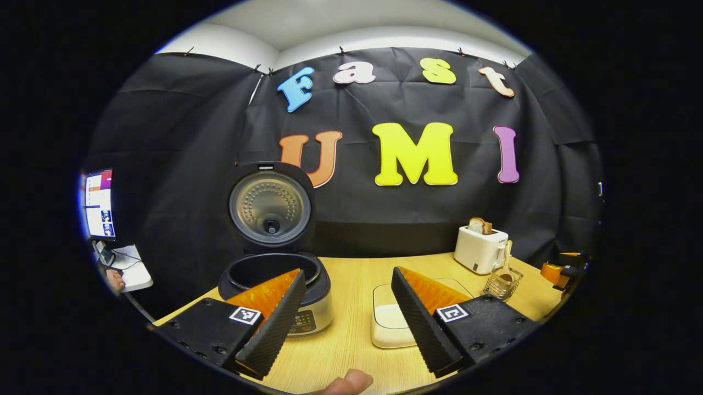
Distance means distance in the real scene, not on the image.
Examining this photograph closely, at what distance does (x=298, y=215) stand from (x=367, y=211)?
336 mm

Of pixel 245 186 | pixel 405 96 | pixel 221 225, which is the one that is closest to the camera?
pixel 245 186

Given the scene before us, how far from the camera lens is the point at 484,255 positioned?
403 mm

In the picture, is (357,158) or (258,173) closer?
(258,173)

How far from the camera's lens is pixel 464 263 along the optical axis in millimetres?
499

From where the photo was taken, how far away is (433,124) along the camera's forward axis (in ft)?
1.890

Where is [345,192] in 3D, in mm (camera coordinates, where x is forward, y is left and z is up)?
(696, 23, 27)

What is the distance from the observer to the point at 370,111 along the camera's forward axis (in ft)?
2.152

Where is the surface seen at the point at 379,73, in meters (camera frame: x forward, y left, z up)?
(0.630, -0.138, 0.692)

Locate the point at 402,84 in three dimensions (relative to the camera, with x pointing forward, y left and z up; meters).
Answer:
(0.604, -0.236, 0.589)

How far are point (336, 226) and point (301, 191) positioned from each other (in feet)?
1.188

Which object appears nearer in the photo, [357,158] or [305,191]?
[305,191]

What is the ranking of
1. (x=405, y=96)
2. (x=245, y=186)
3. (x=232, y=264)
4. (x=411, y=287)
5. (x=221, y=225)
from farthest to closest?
1. (x=221, y=225)
2. (x=405, y=96)
3. (x=245, y=186)
4. (x=232, y=264)
5. (x=411, y=287)

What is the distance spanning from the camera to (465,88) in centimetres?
50.5

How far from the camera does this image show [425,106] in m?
0.583

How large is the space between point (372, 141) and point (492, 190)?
1.815ft

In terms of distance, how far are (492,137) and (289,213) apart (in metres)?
0.802

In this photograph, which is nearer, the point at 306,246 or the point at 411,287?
the point at 411,287

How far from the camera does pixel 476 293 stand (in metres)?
0.319

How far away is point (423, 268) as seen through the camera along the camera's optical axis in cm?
55.1

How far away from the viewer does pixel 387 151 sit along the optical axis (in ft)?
2.117

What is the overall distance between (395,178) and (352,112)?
386 millimetres

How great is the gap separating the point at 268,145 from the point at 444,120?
82.2 centimetres
